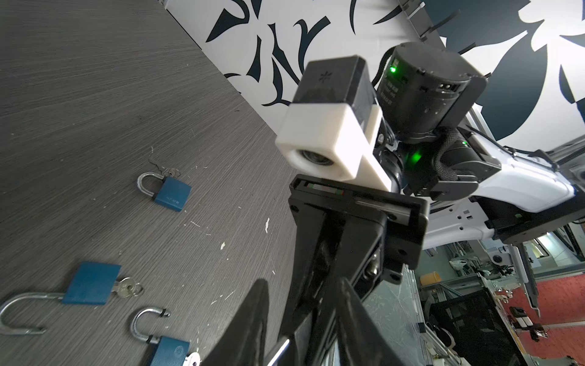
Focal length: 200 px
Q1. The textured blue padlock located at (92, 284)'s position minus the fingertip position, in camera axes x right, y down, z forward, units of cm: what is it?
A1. (-21.8, 5.7, 12.1)

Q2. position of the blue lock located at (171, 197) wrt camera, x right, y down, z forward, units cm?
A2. (-19.6, 3.2, 31.2)

